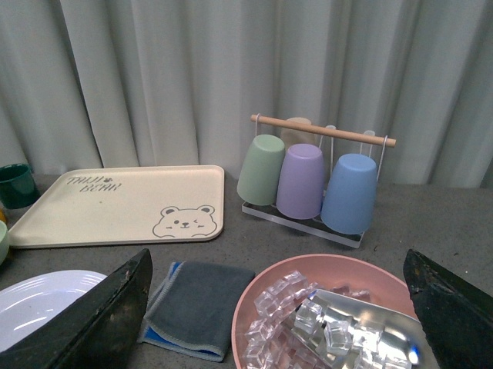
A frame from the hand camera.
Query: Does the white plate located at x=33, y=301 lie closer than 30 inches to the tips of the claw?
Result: Yes.
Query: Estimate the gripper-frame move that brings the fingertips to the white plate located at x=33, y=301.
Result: Left: 11.4 inches, then down: 10.2 inches, then forward: 7.6 inches.
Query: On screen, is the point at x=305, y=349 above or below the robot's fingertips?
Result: Below.
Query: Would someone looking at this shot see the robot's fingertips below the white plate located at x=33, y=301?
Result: No.
